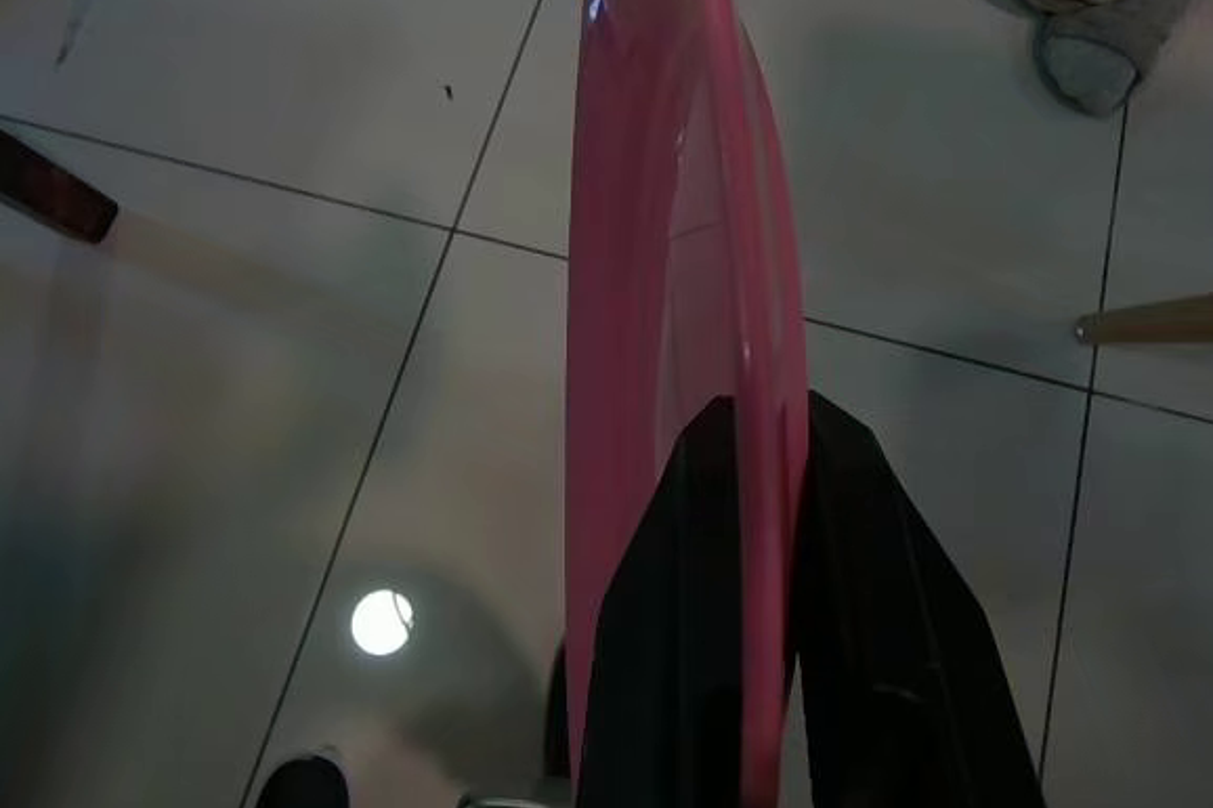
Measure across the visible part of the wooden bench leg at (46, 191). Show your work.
Real size ≈ 5.0 cm
Edge pixels: (32, 215), (62, 168)
Size in the image = √((62 - 32)² + (215 - 168)²) = 56 px
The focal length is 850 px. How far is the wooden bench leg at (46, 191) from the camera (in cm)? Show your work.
Depth = focal length · real size / size in the image = 850 · 5.0 / 56 = 75.9 cm
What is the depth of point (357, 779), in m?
0.648
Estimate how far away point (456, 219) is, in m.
0.767
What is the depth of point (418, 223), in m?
0.777
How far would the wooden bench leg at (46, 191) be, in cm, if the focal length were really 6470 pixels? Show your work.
Depth = focal length · real size / size in the image = 6470 · 5.0 / 56 = 577.7 cm
